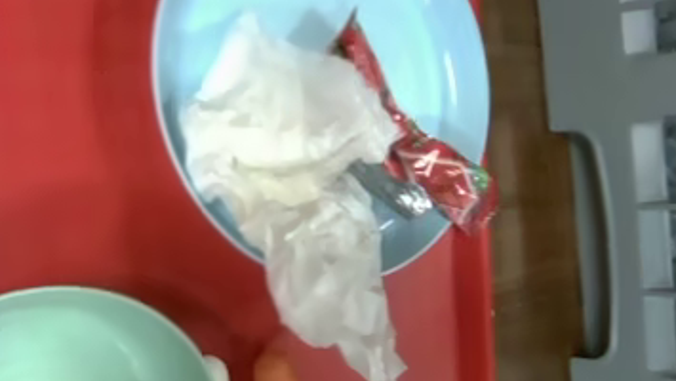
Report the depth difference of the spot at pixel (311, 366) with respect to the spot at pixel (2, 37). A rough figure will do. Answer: Approximately 70 mm.
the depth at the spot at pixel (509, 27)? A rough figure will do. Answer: It's 387 mm away.
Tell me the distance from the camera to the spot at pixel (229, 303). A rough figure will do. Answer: It's about 279 mm away.
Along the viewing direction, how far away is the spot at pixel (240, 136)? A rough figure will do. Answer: That's 244 mm.
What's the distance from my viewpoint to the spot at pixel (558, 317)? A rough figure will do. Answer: 410 mm or so.
